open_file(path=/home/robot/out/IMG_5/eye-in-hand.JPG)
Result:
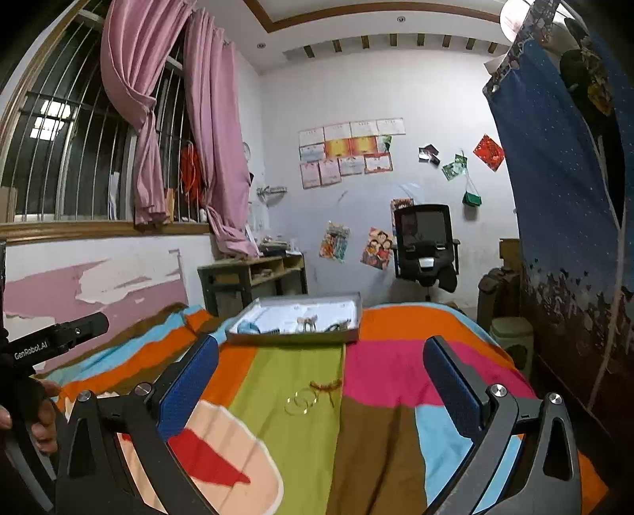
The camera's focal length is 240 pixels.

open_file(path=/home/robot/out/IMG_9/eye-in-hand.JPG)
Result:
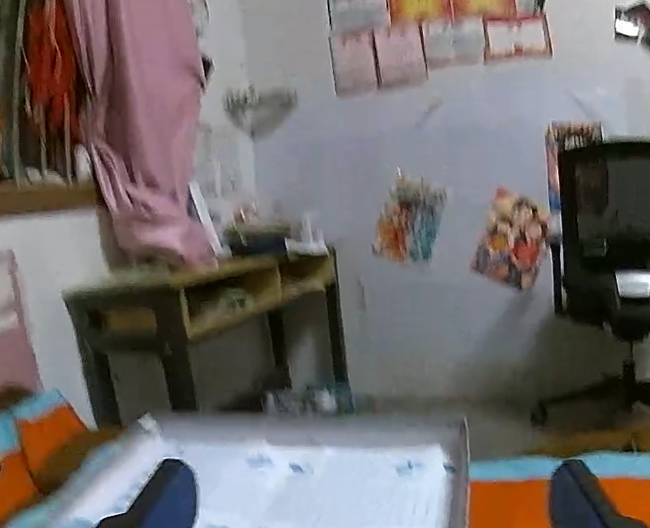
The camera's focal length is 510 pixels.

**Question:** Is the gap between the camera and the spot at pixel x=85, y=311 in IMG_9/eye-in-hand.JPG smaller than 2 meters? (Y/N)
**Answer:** Y

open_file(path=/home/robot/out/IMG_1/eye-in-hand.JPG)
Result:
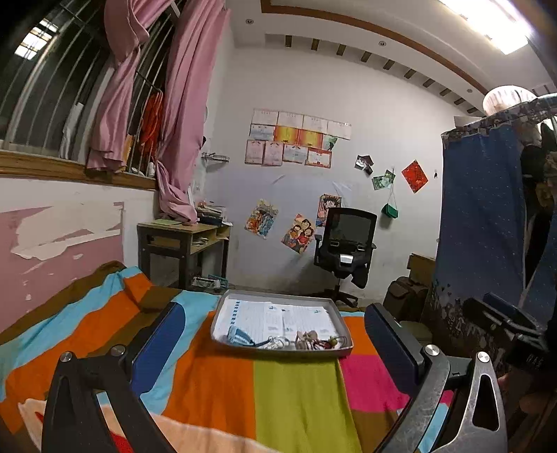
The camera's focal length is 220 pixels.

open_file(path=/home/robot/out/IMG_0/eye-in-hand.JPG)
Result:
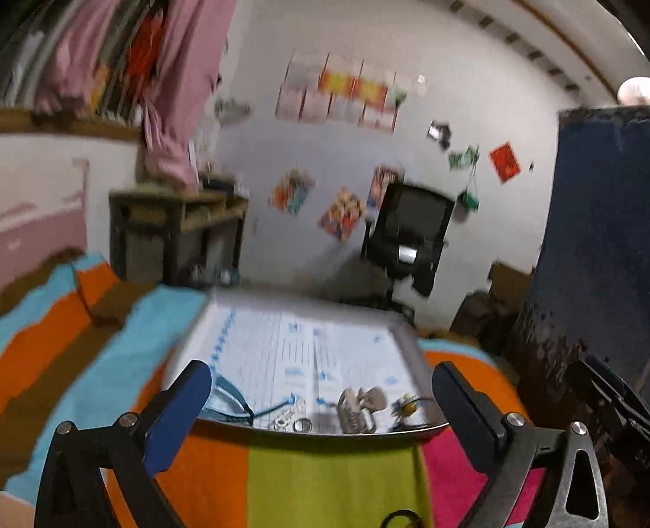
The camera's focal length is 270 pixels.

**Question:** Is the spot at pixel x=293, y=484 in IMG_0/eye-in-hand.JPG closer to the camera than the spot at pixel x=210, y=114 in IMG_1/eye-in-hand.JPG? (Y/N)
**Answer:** Y

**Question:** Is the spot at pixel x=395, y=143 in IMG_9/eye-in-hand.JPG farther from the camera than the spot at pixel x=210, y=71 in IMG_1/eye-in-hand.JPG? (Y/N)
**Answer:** Y

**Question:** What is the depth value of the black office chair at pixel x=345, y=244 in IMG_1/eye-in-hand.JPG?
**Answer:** 1.84 meters

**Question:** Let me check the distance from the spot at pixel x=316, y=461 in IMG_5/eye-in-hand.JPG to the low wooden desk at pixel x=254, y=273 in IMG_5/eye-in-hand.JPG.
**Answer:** 1.39 meters

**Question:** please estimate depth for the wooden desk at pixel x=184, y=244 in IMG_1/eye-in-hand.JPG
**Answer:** 1.19 meters

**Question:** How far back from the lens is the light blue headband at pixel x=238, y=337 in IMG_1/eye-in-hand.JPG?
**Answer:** 0.47 meters

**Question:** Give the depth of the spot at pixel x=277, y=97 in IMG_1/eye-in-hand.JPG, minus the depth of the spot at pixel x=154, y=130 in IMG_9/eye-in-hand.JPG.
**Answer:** 0.79 meters

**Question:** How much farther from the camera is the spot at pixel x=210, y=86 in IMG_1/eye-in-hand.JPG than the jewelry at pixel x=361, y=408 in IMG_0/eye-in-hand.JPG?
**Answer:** 1.67 meters

